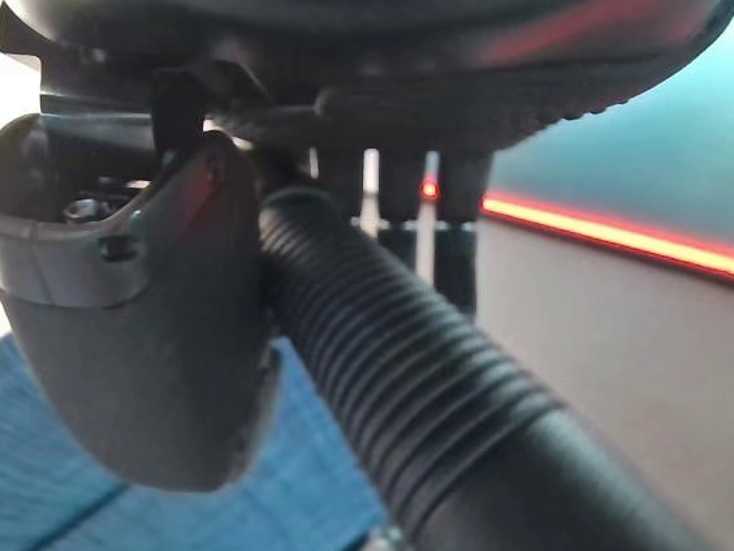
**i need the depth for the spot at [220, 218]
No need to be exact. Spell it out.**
sixty-two millimetres

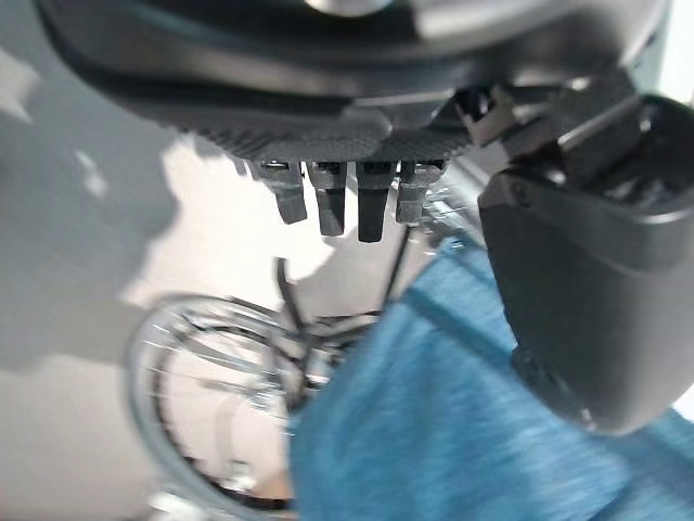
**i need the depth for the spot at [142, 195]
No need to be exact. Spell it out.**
five hundred sixty millimetres

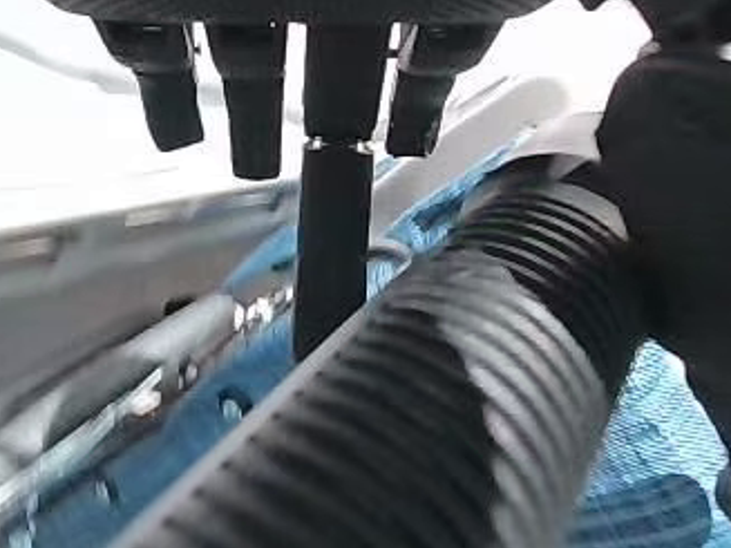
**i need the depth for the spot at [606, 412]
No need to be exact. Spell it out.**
seventy-seven millimetres

